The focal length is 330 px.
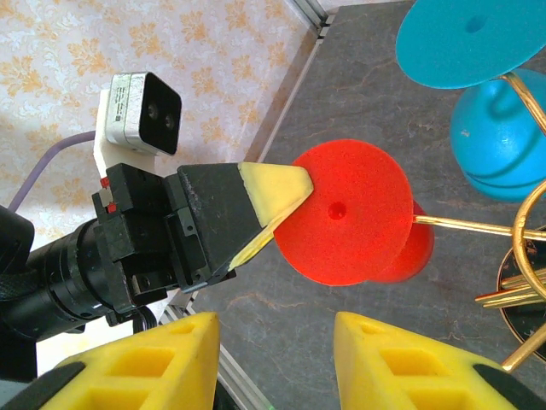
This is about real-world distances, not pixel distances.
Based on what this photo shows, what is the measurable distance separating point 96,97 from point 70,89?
1.49 inches

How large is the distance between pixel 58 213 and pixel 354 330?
1.995ft

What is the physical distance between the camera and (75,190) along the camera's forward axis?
55.6 centimetres

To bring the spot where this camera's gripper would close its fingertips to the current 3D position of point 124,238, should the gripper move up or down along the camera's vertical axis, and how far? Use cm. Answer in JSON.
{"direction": "up", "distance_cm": 1.9}

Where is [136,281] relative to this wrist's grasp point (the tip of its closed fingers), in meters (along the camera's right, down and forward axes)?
(-0.065, 0.001, 0.060)

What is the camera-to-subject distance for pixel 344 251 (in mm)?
168

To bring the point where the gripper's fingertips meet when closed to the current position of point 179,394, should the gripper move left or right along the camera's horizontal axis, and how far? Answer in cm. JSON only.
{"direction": "left", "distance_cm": 1.8}

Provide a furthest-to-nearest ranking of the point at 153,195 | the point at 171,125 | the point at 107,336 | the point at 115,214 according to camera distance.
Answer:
1. the point at 107,336
2. the point at 171,125
3. the point at 153,195
4. the point at 115,214

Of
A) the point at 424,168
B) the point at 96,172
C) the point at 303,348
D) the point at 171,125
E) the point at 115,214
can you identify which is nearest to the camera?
the point at 115,214

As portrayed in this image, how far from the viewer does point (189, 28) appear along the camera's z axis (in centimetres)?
58.7

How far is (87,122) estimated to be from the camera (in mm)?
533

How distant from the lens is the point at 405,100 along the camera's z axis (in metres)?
0.522

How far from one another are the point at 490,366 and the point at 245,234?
0.117 m

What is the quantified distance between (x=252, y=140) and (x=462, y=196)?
1.523 feet

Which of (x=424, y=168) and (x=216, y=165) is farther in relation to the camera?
(x=424, y=168)

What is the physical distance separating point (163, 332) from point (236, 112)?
0.672 metres

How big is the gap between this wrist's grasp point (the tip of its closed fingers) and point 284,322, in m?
0.479

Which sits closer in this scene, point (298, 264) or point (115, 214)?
point (115, 214)

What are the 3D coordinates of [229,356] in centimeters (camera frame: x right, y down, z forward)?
(-8.4, 27.8, 59.8)

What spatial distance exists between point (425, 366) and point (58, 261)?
19.6cm

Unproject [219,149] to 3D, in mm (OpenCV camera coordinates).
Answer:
(-121, -113, 710)

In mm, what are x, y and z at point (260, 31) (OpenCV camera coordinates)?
(-32, -349, 678)

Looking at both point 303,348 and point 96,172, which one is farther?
point 96,172

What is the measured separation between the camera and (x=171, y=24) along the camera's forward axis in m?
0.565

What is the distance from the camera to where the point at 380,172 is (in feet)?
0.544

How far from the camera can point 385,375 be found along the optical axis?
2.37 inches

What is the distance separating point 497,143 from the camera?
21.5 cm
